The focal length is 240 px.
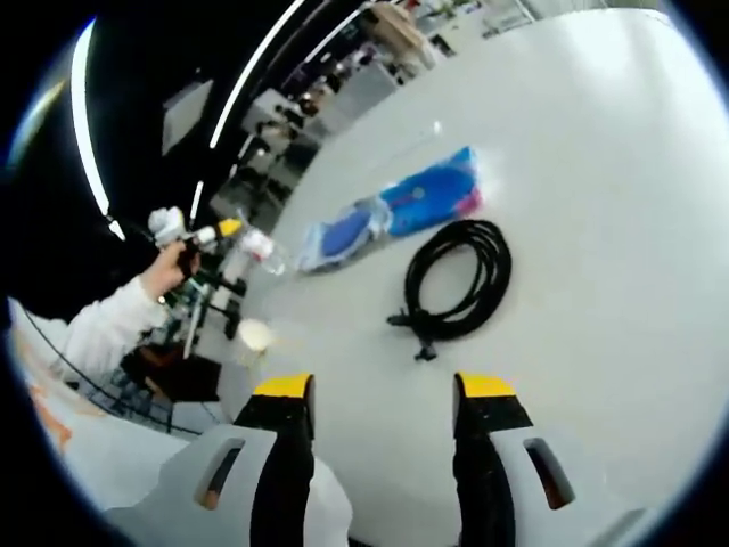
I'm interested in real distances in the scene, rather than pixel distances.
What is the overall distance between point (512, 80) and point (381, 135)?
1.181 feet

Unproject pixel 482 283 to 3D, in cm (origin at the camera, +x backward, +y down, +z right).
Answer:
(-18.6, 1.3, 8.7)

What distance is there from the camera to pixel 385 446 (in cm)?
16.5

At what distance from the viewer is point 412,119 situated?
47.4 centimetres

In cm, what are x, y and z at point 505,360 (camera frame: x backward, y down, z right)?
(-14.2, 6.5, 8.9)

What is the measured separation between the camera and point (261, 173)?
3716 mm

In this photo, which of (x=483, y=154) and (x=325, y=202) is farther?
(x=325, y=202)

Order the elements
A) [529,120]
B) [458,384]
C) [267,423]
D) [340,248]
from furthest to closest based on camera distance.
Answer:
1. [340,248]
2. [529,120]
3. [458,384]
4. [267,423]

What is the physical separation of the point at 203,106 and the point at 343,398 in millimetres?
3933

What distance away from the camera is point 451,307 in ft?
0.65

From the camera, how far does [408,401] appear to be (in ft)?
0.58

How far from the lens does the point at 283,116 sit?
3.16 m

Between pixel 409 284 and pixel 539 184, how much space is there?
163mm

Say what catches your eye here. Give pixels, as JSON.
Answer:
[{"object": "cable", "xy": [460, 285]}]

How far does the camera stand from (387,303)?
0.25 meters

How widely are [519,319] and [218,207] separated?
199.09 inches

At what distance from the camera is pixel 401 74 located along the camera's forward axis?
6.589 feet

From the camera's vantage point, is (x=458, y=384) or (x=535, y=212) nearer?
(x=458, y=384)
